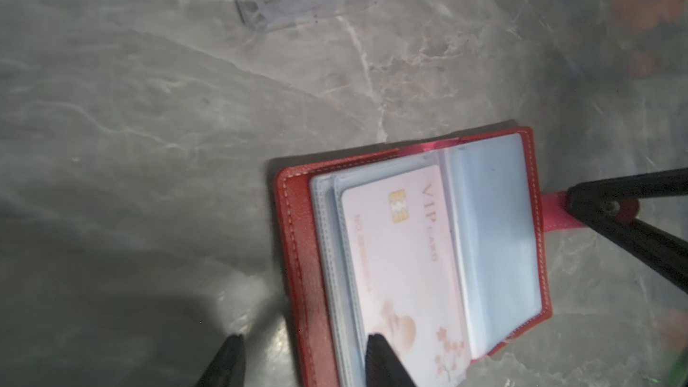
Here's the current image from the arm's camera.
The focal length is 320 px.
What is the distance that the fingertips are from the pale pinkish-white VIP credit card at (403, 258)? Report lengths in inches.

2.3 inches

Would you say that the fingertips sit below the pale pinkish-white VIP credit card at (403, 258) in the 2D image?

yes

